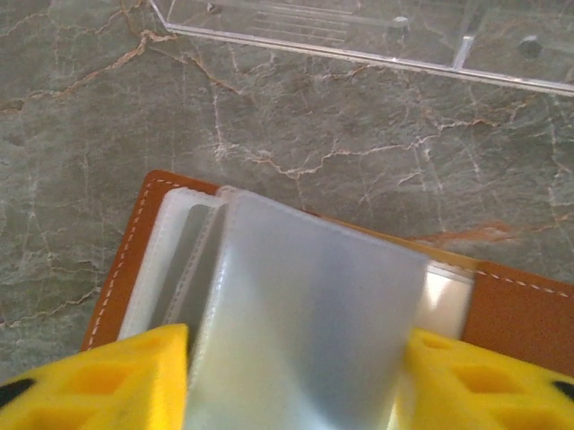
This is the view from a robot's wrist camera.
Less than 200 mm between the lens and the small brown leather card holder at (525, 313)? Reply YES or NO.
YES
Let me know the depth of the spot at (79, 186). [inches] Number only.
4.8
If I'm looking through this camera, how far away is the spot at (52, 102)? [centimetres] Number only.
13.0
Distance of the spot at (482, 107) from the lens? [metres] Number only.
0.100
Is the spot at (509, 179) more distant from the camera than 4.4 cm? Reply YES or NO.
YES
